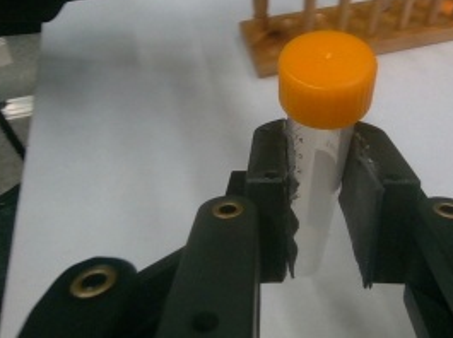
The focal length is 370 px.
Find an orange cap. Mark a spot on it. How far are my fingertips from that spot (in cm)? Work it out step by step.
Where the fingertips would meet: pixel (309, 154), depth ~ 11.2 cm
Orange cap: pixel (327, 60), depth ~ 6.5 cm
Ahead = object depth - fingertip depth = 6.5 - 11.2 = -4.7 cm
Right of the fingertips ~ -0.1 cm
Down from the fingertips ~ -1.9 cm
Straight-line distance = sqrt(ahead**2 + right**2 + down**2) = sqrt((-4.7)**2 + (-0.1)**2 + (-1.9)**2) = 5.1 cm
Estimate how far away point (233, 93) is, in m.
0.300
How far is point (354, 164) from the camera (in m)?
0.085
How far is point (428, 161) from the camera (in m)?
0.254
